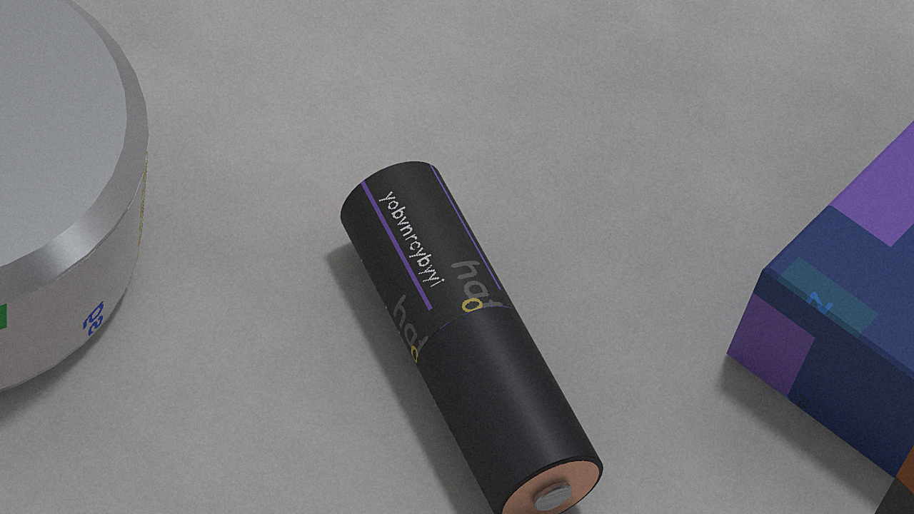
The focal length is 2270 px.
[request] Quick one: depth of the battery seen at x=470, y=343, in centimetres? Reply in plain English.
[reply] The estimated depth of the battery seen at x=470, y=343 from the camera is 40.4 cm.
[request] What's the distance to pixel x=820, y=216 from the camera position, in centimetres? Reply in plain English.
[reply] Measured from the camera, pixel x=820, y=216 is 42.4 cm away.
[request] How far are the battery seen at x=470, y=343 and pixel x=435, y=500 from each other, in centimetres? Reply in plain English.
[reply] Measured in 3D, the distance from the battery seen at x=470, y=343 to pixel x=435, y=500 is 2.9 cm.
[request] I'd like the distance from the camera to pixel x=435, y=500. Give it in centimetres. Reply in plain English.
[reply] The camera is separated from pixel x=435, y=500 by 40.6 cm.
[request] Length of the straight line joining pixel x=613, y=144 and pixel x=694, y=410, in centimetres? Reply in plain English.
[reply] The estimated distance from pixel x=694, y=410 to pixel x=613, y=144 is 6.5 cm.
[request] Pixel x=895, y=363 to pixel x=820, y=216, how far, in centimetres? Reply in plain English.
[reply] The distance separating pixel x=895, y=363 and pixel x=820, y=216 is roughly 3.4 cm.
